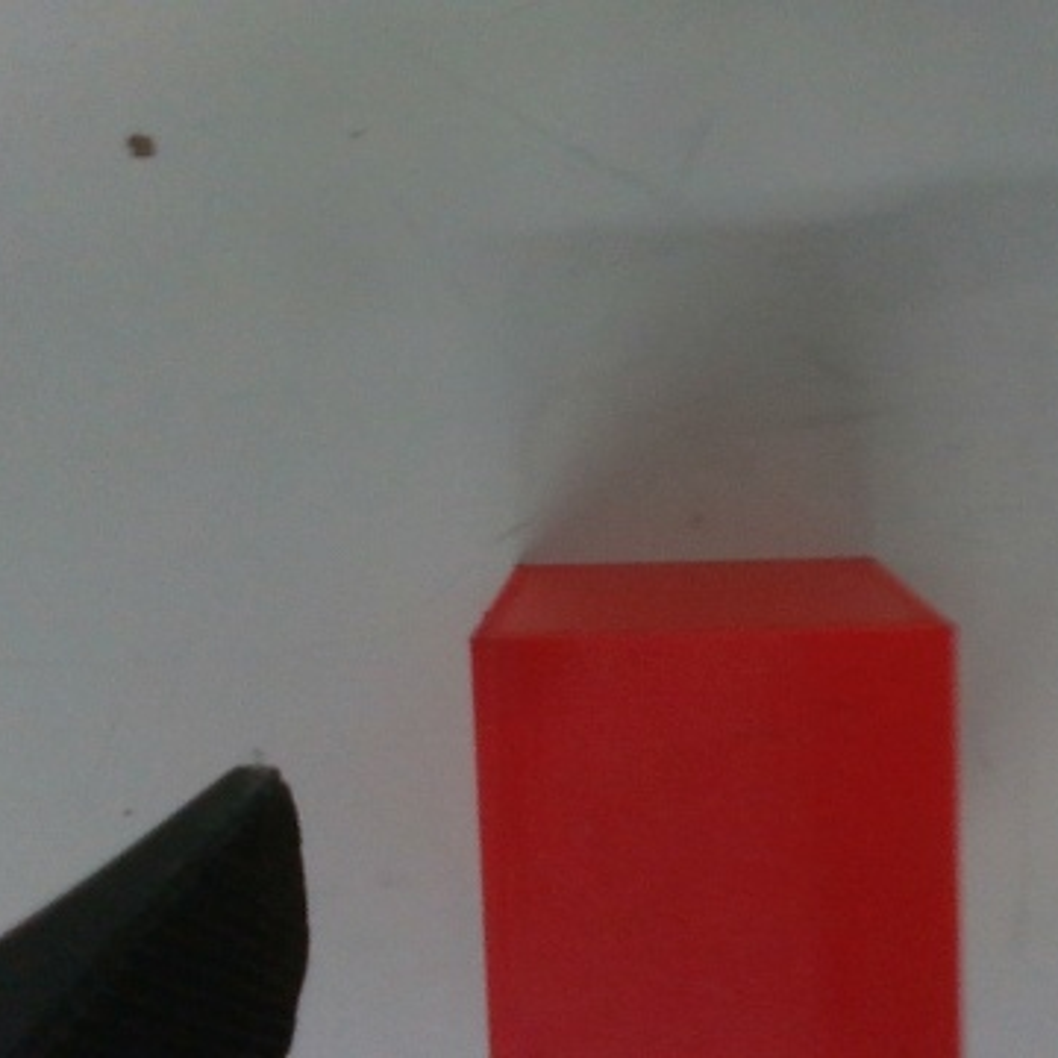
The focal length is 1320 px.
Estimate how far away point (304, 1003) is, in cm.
17.8
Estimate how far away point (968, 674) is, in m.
0.173
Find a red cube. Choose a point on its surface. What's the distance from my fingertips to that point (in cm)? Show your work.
Where the fingertips would meet: pixel (694, 894), depth ≈ 11.9 cm
Red cube: pixel (721, 803), depth ≈ 12.7 cm
Forward = object depth - fingertip depth = 12.7 - 11.9 = 0.8 cm
Right of the fingertips ≈ 0.3 cm
Down from the fingertips ≈ -0.6 cm
Total distance = sqrt(forward^2 + right^2 + down^2) = sqrt(0.8^2 + 0.3^2 + (-0.6)^2) = 1.0 cm
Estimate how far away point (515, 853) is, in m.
0.128
